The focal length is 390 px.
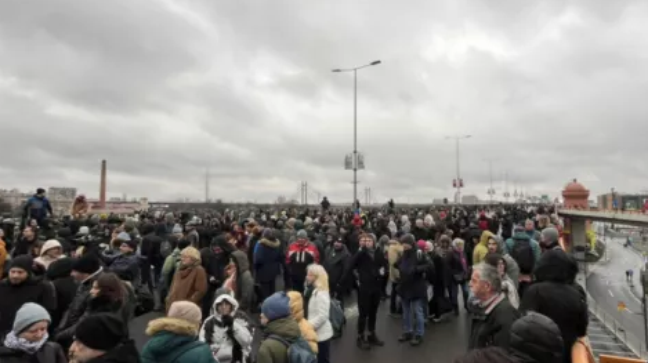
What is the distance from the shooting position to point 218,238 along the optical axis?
7480 millimetres

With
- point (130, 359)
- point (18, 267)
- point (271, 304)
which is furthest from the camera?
point (18, 267)

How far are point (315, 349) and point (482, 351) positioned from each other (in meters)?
2.67

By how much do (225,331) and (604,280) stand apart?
68.0m

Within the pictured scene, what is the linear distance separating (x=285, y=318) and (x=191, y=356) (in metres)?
0.98

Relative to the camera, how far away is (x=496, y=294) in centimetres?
328

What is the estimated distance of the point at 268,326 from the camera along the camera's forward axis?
376 centimetres

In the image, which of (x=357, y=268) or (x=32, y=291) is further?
(x=357, y=268)

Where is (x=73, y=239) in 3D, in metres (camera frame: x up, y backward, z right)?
(-1.38, -9.67, -5.78)

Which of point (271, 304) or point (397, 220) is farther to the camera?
point (397, 220)

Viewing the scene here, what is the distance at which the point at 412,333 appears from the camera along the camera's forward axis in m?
6.59

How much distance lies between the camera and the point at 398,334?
6942 mm

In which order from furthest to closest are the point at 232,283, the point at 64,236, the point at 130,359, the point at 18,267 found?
the point at 64,236
the point at 232,283
the point at 18,267
the point at 130,359

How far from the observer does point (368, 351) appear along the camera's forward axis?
629cm

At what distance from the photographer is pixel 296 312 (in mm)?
4134

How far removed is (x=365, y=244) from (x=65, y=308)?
13.7 ft

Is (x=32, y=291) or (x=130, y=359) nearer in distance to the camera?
(x=130, y=359)

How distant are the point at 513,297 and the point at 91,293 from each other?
4.41m

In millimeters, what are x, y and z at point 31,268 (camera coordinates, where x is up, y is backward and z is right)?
(-972, -4616, -3204)

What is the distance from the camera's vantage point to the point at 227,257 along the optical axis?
25.1ft

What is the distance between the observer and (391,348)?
6.36 meters

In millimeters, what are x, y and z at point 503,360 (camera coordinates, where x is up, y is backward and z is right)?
(-796, -1642, 796)

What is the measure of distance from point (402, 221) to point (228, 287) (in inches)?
381
